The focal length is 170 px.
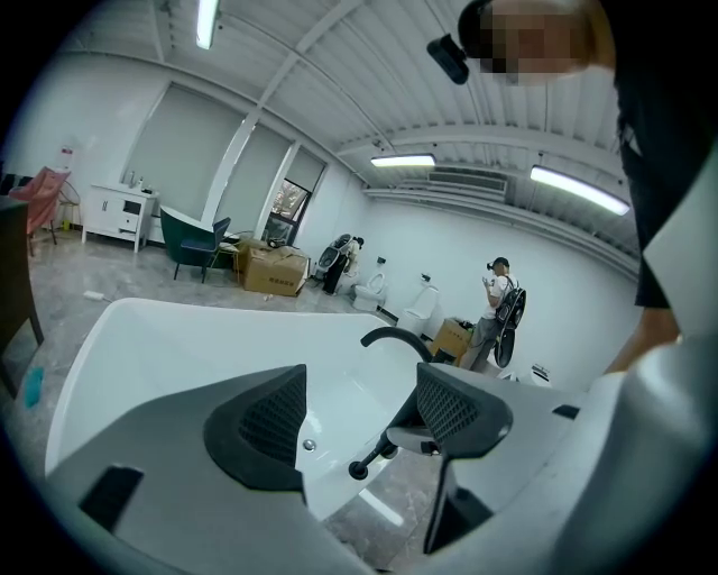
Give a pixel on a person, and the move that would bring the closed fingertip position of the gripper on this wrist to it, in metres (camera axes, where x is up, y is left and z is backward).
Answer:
(495, 302), offset (-0.139, -1.442, -1.467)

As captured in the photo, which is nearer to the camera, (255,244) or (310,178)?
(255,244)

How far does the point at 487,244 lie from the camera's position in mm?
2514

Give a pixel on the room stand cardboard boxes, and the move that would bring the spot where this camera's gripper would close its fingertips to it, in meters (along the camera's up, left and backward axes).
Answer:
(275, 268), offset (0.267, 1.157, -1.973)

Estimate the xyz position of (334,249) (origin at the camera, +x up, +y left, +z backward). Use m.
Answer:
(0.646, 0.509, -3.036)

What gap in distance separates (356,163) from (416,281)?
2832mm

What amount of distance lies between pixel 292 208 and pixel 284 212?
19.7 cm

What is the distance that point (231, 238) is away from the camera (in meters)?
2.02

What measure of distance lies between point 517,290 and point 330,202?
3.66 m

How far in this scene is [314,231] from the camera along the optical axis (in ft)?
11.64

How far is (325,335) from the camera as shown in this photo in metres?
0.97

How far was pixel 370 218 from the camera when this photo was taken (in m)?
4.18

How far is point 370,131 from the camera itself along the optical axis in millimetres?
2179

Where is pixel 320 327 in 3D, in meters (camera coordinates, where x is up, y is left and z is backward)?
(-0.241, 0.242, -0.935)

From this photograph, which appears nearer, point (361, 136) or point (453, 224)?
point (361, 136)

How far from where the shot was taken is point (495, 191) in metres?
1.88

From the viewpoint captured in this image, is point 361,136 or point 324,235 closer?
point 361,136

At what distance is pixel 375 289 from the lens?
334.4 centimetres

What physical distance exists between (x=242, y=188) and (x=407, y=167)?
3.06 m
